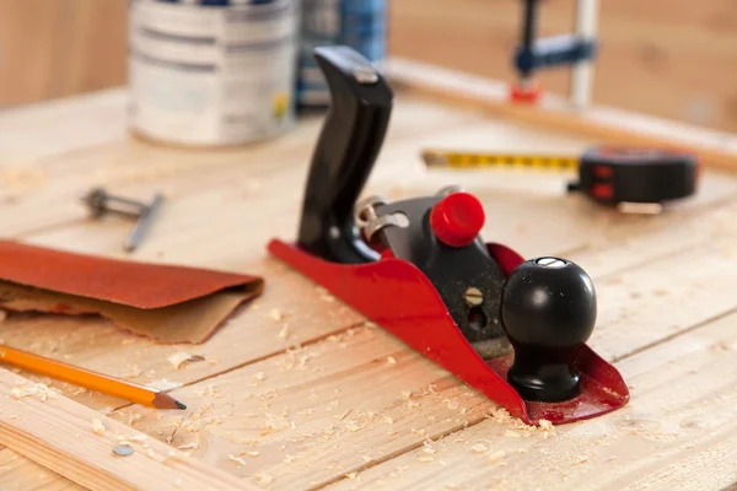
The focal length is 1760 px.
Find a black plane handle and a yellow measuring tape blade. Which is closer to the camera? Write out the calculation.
Black plane handle: at (344, 154), depth: about 92.3 cm
Yellow measuring tape blade: at (498, 160), depth: about 109.7 cm
Comparison: 92.3 < 109.7
Closer: black plane handle
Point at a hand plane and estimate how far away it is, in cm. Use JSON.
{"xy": [442, 271], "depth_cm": 85.3}
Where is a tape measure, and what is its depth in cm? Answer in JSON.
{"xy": [598, 172], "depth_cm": 103.1}
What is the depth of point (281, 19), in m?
1.134
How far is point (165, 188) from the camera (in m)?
1.070
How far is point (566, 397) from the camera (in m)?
0.806
